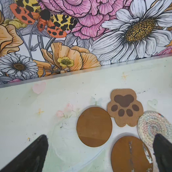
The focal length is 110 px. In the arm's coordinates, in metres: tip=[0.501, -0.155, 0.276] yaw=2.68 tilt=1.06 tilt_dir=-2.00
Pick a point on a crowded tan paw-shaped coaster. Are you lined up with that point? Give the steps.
Crowded tan paw-shaped coaster: pixel (124, 107)
Going straight down, the gripper lands at: (105, 153)
Error right in the picture ≈ 0.068 m
Error up in the picture ≈ 0.119 m
Picture right, in the arm's axes = (cos(yaw), sin(yaw)) = (cos(2.68), sin(2.68)) = (-0.895, 0.445)
Picture up, in the arm's axes = (-sin(yaw), cos(yaw)) = (-0.445, -0.895)
Move = error right × picture right + error up × picture up = 0.068 × (-0.895, 0.445) + 0.119 × (-0.445, -0.895) = (-0.114, -0.076) m
Target = tip + move = (0.501, -0.155) + (-0.114, -0.076) = (0.387, -0.231) m
Length of the move = √((-0.114)² + (-0.076)²) = 0.137 m
Lined up (within 0.02 m)? 0.137 ≥ 0.02, so no
